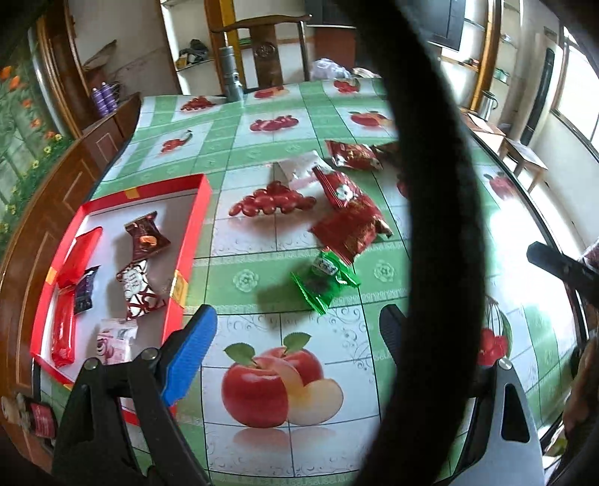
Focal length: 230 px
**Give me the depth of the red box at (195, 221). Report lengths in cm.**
21.2 cm

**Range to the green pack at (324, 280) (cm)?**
17.4 cm

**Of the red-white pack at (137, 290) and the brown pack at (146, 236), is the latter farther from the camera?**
yes

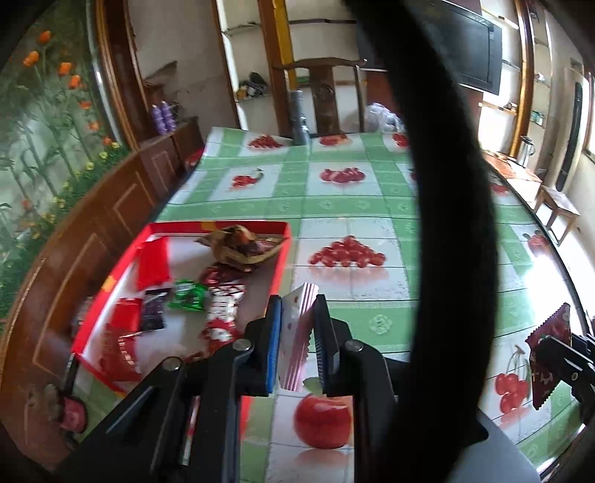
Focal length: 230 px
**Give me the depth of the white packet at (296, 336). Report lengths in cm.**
10.4 cm

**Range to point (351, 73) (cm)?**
117.0 cm

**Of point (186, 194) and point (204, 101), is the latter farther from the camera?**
yes

